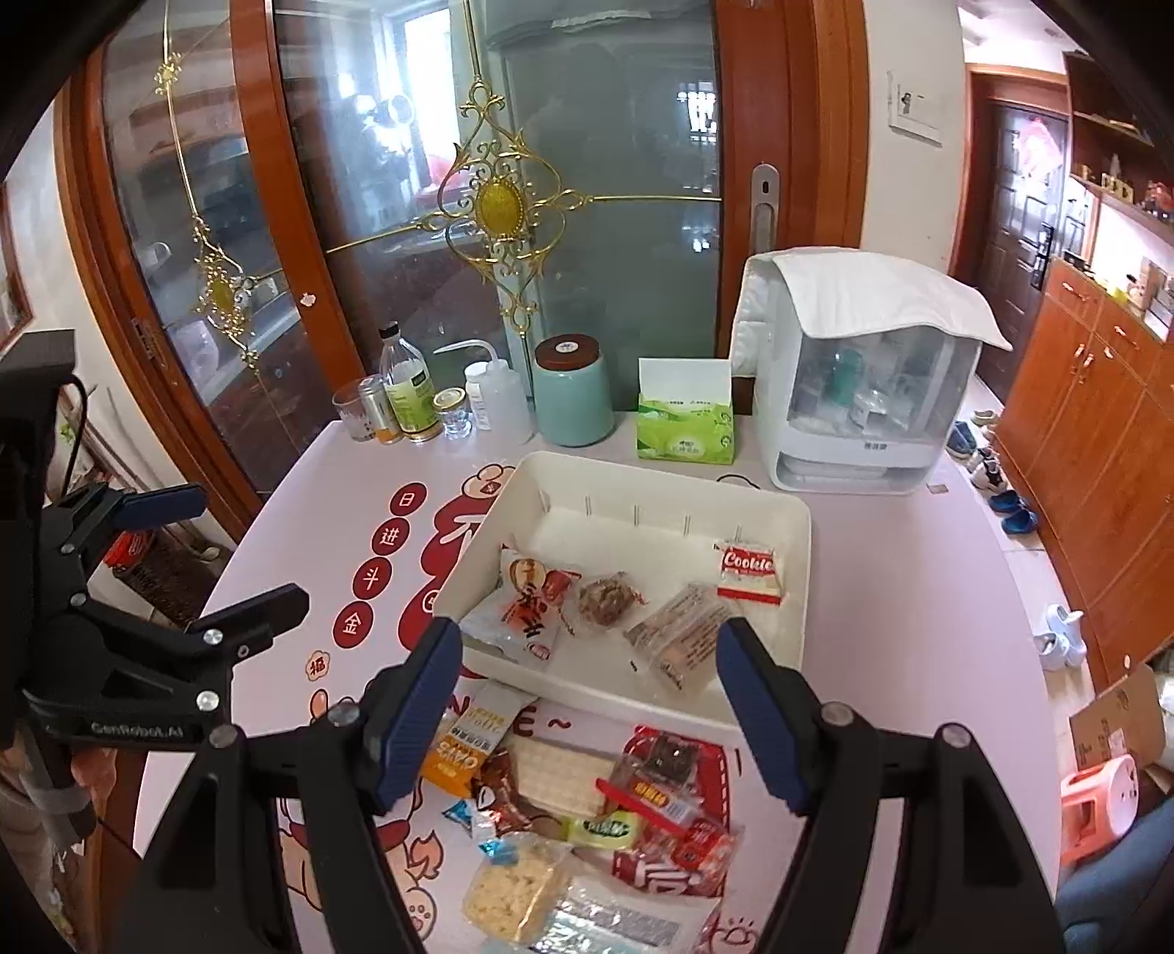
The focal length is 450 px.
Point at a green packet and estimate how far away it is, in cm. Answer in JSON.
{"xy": [670, 432], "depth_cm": 54.7}
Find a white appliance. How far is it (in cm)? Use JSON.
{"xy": [862, 346], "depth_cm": 38.0}
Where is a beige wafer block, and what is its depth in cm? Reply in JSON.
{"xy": [556, 776], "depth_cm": 31.4}
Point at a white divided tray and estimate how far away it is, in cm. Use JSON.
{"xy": [585, 514], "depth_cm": 52.7}
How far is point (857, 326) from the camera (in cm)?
33.7
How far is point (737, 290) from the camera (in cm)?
52.4
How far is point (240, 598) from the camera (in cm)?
48.2
